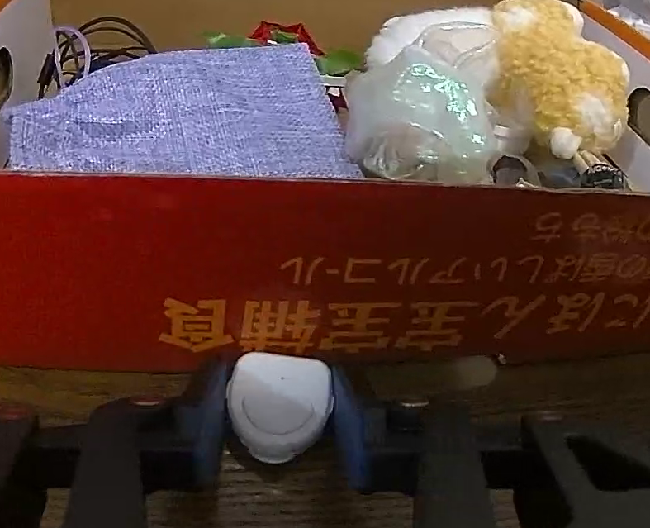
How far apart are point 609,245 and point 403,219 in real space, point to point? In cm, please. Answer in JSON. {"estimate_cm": 6.4}
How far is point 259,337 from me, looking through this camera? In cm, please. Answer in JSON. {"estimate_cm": 16.5}
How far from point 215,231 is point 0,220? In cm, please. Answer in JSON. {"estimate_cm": 5.0}
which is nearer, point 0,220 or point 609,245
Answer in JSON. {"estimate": "point 0,220"}
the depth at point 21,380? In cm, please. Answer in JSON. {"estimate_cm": 16.2}
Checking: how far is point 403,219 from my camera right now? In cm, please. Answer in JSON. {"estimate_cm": 14.2}
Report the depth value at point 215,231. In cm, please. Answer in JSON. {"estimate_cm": 13.7}
